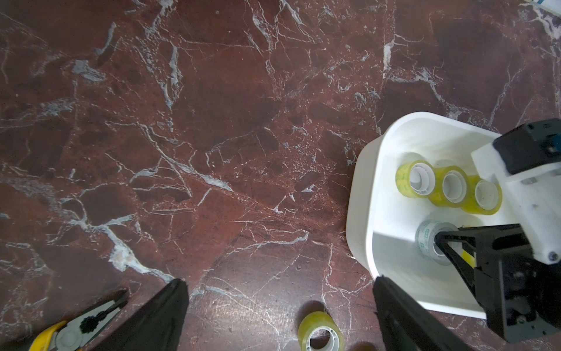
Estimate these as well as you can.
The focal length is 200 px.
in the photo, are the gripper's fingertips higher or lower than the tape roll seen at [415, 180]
lower
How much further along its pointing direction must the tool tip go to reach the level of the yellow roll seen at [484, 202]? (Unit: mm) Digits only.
142
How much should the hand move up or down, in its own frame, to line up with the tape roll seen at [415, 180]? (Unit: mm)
31 down
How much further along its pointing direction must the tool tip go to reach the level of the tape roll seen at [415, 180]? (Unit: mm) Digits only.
155
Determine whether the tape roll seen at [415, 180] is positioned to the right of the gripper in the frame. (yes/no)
yes
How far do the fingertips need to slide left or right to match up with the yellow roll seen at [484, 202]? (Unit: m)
0.254 right
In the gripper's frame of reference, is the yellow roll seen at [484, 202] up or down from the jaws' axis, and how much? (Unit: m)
0.053 down
